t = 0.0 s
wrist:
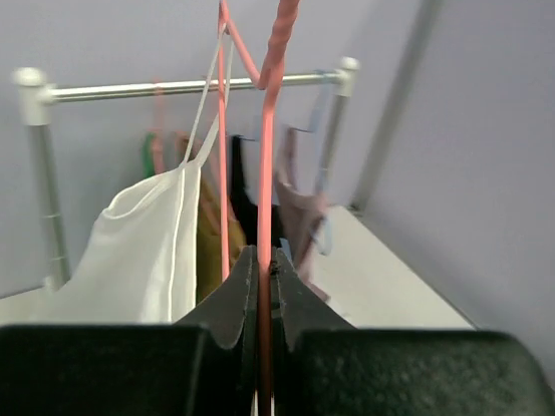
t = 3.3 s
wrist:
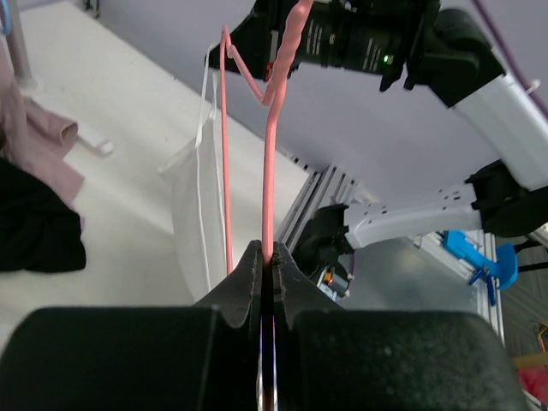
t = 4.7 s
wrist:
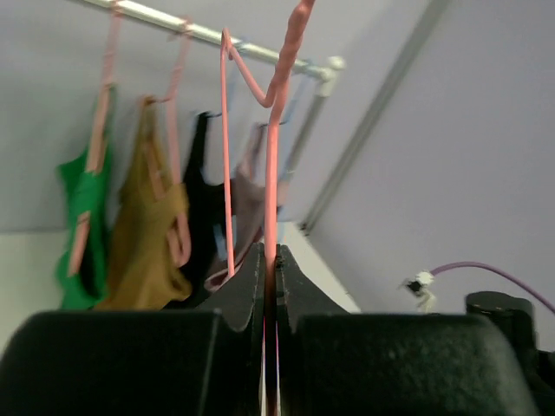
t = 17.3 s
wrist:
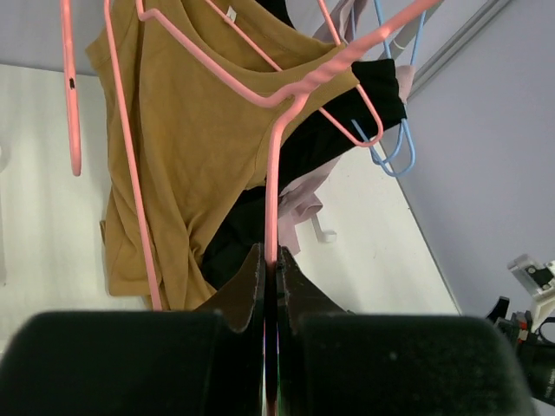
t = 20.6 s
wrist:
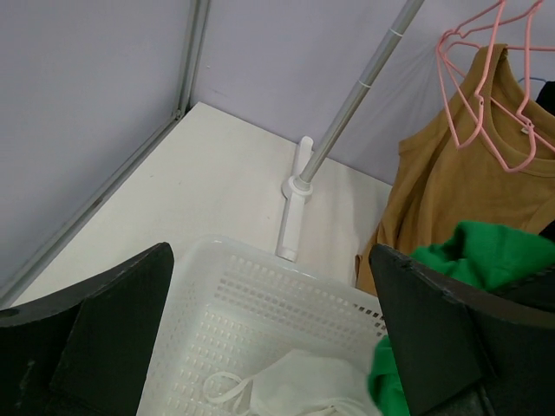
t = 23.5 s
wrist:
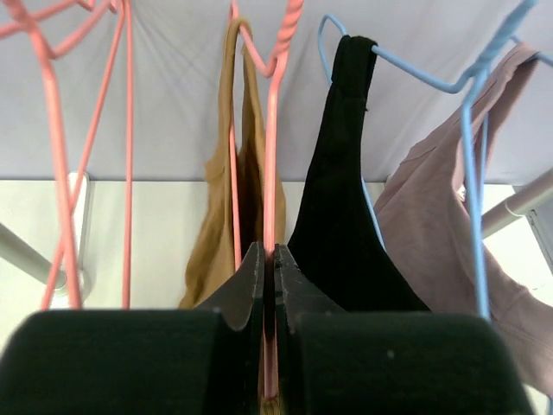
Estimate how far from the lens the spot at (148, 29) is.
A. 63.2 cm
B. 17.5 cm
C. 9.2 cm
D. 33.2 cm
D
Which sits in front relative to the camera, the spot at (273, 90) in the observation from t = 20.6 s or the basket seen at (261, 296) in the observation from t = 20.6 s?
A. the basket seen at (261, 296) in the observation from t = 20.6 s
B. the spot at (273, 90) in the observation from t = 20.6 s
A
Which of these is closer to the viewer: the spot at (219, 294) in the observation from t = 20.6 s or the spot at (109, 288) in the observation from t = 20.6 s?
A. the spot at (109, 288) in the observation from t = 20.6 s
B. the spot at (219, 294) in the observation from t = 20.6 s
A
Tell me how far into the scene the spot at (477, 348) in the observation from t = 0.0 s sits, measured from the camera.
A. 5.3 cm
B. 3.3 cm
B
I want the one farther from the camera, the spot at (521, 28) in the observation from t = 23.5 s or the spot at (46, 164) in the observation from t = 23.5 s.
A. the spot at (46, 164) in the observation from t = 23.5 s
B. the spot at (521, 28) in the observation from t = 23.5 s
A
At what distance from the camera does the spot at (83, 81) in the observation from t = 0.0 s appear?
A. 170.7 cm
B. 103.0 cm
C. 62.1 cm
C
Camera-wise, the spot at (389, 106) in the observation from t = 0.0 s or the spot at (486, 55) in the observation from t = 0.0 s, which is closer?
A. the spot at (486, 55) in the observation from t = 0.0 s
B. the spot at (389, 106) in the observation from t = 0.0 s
A
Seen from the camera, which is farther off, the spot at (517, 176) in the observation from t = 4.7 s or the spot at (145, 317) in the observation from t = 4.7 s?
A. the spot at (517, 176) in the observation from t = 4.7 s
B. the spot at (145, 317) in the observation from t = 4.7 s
A
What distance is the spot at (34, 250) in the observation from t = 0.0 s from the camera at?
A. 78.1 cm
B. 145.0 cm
A
